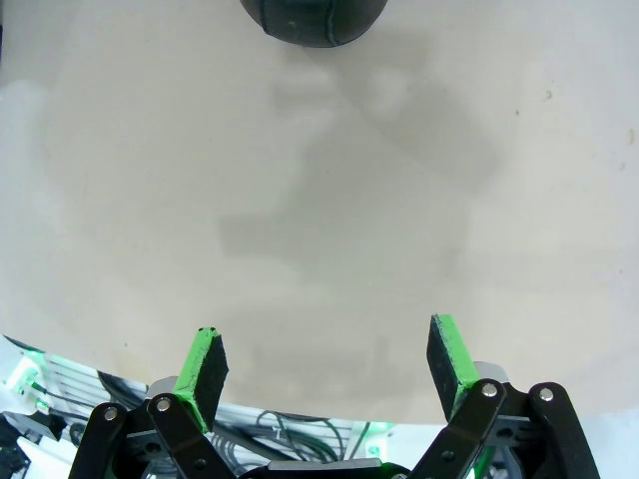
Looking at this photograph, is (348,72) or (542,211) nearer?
(348,72)

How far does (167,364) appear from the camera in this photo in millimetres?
294

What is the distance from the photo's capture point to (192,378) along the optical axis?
103 millimetres

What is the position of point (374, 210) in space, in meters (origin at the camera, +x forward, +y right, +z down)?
(0.217, 0.033, -0.024)

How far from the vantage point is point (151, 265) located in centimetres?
24.8

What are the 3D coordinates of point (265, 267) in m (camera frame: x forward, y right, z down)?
(0.241, -0.037, 0.012)

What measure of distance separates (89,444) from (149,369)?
257 mm

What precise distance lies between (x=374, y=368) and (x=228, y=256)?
14.2cm

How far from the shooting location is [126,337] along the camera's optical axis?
11.22 inches

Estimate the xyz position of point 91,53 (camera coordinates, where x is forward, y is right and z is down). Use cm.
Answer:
(18.1, -15.2, -13.1)

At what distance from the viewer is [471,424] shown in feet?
0.253

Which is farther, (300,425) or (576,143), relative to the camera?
(300,425)

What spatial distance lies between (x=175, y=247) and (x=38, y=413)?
73.0 centimetres

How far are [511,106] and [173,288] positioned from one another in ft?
0.857

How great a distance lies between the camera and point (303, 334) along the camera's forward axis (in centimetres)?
26.4

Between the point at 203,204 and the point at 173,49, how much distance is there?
0.331 ft

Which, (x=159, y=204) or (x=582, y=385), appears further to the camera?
(x=582, y=385)

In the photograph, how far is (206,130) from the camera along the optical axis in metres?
0.203

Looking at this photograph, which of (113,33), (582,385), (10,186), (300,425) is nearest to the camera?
(113,33)

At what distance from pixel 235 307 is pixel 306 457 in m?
0.441

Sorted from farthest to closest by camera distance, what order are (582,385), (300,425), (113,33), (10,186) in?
(300,425) → (582,385) → (10,186) → (113,33)

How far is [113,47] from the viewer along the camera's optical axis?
0.589ft

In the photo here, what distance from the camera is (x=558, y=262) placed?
222 mm
